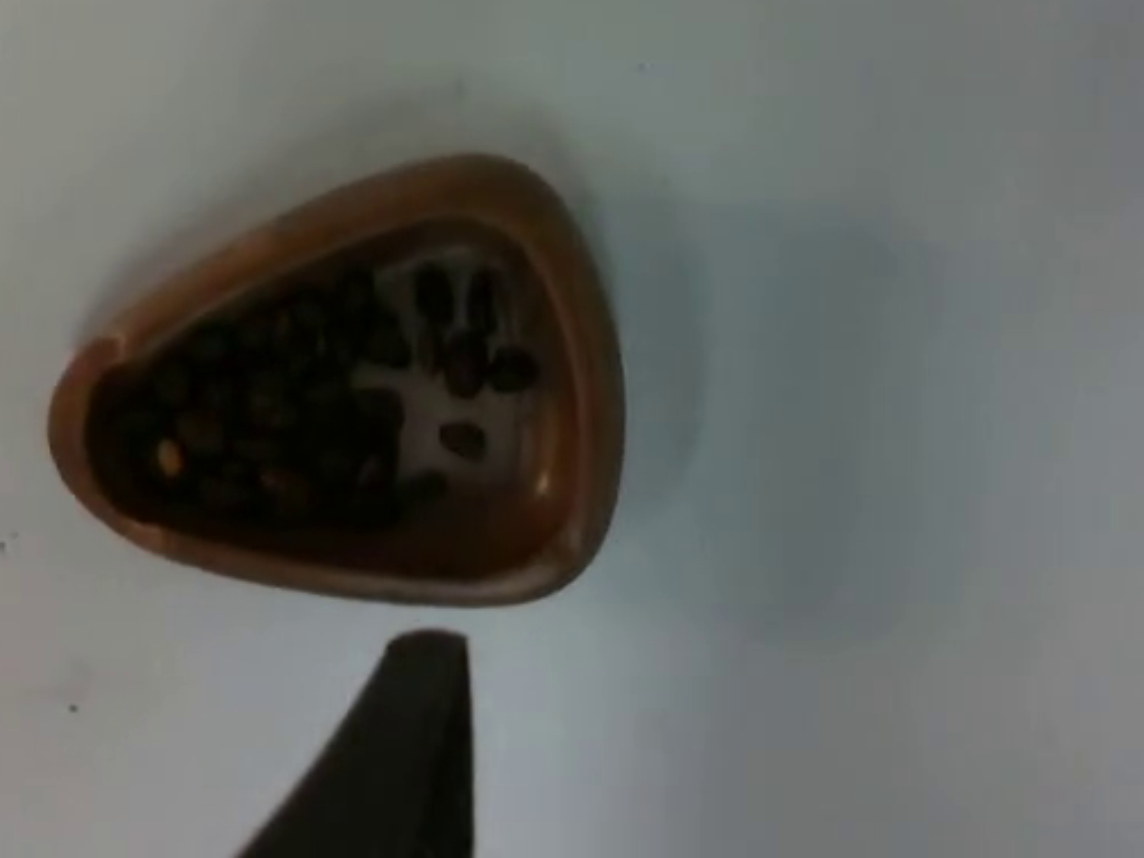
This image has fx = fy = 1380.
Q1. Hey, how wide's the bowl? In metres, please.
A1. About 0.09 metres.

Q2. camera to the bowl distance pls
In metres, please.
A2. About 0.24 metres.

